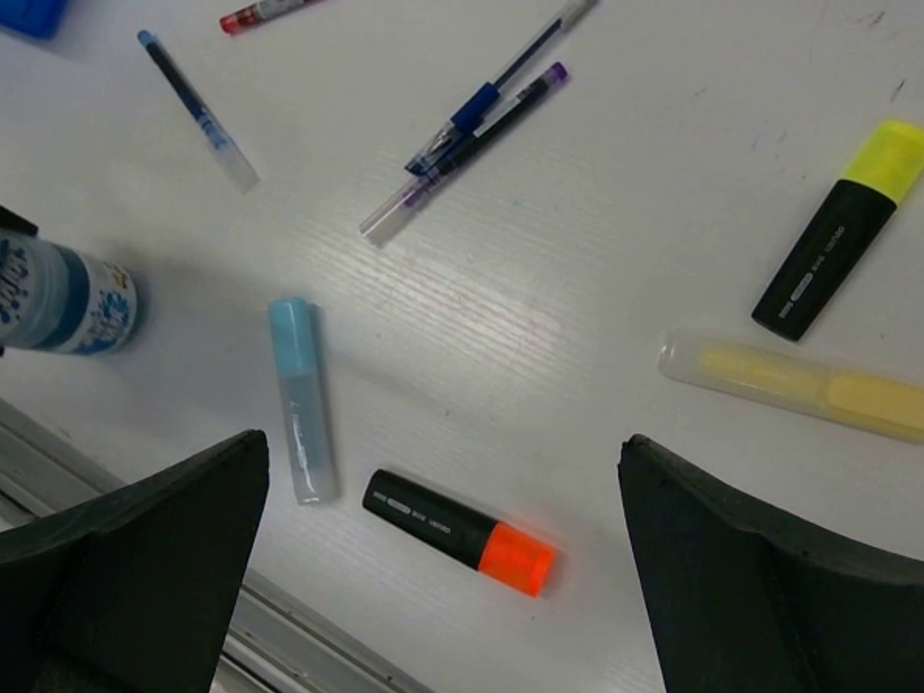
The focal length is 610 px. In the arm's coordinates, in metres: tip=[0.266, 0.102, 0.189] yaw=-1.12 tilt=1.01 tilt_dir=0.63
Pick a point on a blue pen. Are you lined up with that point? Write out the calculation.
Blue pen: pixel (225, 151)
Going straight down, the gripper lands at: (552, 441)
Gap right in the image ≈ -0.203 m
Gap up in the image ≈ 0.182 m
Image right, in the arm's axes = (cos(yaw), sin(yaw)) = (cos(-1.12), sin(-1.12)) = (0.436, -0.900)
Image up, in the arm's axes = (-sin(yaw), cos(yaw)) = (0.900, 0.436)
Move = gap right · image right + gap up · image up = -0.203 · (0.436, -0.900) + 0.182 · (0.900, 0.436) = (0.075, 0.262) m
Target = tip + move = (0.266, 0.102) + (0.075, 0.262) = (0.341, 0.364) m
Distance to move = √(0.075² + 0.262²) = 0.273 m
Lined up (within 0.02 m)? 0.273 ≥ 0.02, so no
